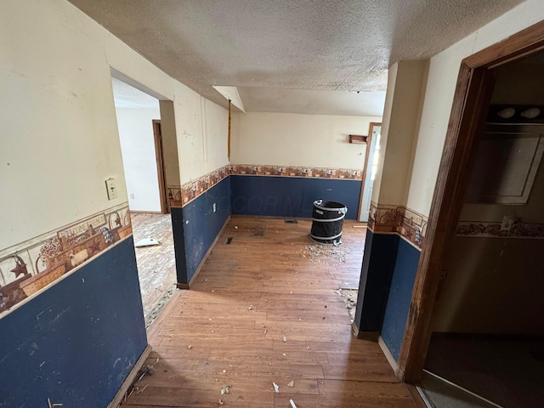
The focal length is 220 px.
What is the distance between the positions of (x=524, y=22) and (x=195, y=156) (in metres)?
2.46

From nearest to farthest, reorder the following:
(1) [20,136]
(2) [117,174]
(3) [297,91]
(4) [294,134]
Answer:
(1) [20,136], (2) [117,174], (3) [297,91], (4) [294,134]

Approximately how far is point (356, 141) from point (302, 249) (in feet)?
8.02

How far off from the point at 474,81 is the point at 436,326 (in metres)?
1.77

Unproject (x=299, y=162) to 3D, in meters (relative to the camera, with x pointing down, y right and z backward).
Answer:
(-0.84, 0.56, -4.48)

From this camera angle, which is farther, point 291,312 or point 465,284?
point 291,312

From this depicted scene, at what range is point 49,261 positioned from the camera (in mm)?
889

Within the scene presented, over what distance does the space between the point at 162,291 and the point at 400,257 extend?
2323 mm

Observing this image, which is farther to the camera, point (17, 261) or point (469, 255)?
point (469, 255)

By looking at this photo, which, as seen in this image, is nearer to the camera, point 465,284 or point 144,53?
point 144,53

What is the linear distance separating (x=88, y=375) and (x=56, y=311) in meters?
0.45

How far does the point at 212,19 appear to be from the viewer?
39.0 inches

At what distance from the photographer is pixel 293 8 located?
34.5 inches

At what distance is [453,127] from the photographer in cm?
112

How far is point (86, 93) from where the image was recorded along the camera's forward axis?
104 cm

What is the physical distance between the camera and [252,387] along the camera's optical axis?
4.73 feet

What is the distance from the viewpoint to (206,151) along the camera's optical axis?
2887mm

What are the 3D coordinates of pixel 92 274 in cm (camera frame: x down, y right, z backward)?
(36, -91, -110)

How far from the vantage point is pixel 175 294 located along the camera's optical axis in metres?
2.31

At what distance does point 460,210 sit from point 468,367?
127 centimetres

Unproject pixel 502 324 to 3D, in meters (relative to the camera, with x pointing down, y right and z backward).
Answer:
(0.95, 1.83, -1.73)

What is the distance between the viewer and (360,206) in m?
4.60

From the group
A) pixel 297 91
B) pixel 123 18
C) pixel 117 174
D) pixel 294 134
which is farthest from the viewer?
pixel 294 134
